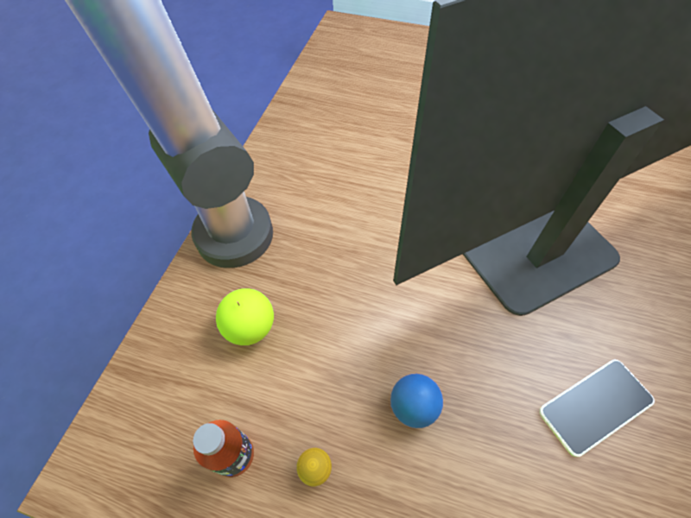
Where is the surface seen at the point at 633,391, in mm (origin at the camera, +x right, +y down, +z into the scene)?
(386, 177, 586)

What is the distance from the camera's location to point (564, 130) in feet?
1.453

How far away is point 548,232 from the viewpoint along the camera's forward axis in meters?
0.628

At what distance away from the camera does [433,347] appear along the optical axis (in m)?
0.634

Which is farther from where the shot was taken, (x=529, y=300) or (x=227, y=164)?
(x=529, y=300)

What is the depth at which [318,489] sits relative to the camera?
541 millimetres

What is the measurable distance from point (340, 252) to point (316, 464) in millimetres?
329

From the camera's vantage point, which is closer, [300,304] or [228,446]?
[228,446]

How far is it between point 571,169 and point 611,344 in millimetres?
276

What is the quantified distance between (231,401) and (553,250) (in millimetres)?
515

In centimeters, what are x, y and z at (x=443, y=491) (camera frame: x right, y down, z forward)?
(12.0, 28.5, 53.6)

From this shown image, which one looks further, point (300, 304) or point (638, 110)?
point (300, 304)

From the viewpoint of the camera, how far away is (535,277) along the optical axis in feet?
2.230

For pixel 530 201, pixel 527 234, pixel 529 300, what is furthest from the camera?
pixel 527 234

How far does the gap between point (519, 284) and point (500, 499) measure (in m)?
0.301

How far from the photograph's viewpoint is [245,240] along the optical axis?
2.292ft

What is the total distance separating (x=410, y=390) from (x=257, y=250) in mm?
326

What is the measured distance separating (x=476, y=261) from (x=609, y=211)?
0.269 metres

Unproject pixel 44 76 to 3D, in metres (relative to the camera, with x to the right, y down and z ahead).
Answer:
(-1.489, -0.904, 2.168)

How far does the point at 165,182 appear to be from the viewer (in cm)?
177.6

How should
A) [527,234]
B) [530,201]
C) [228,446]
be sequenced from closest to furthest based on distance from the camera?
[228,446] < [530,201] < [527,234]

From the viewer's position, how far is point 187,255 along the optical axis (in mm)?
728

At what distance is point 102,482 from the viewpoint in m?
0.550
